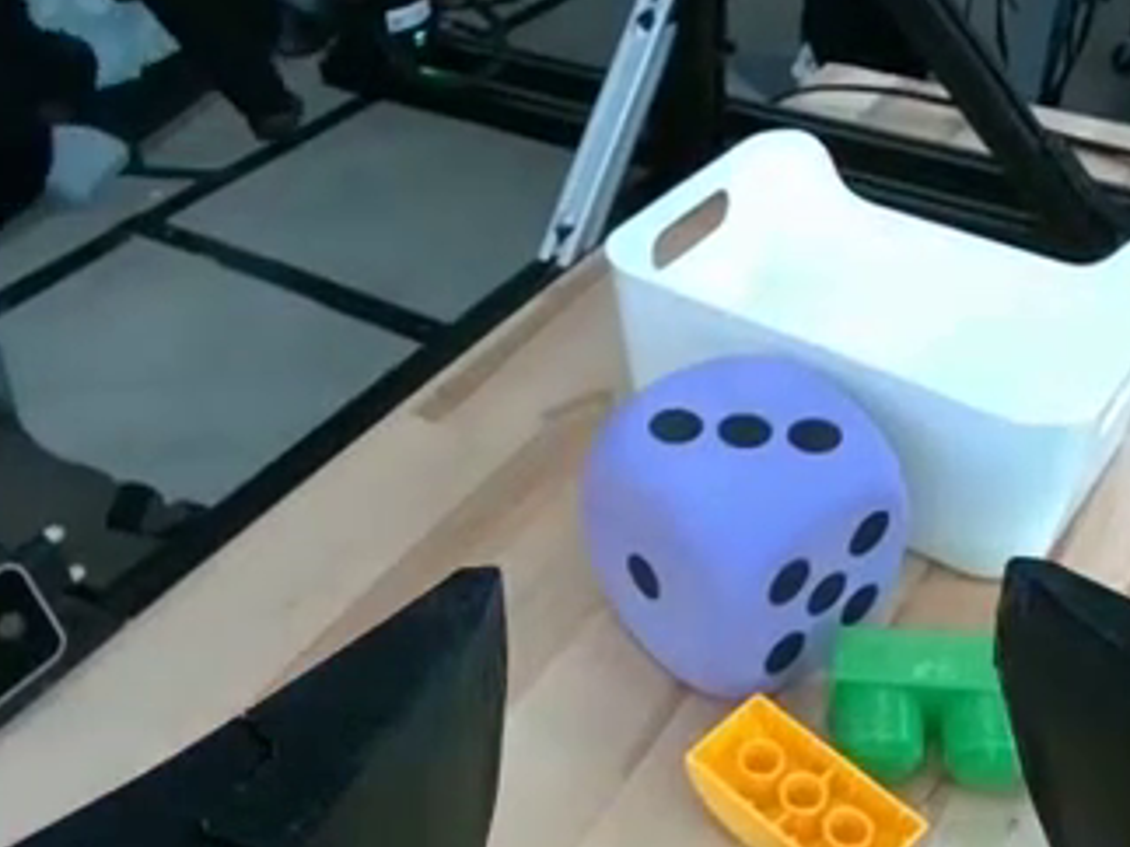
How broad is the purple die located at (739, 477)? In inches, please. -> 4.0
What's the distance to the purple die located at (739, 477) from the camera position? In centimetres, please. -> 33.3
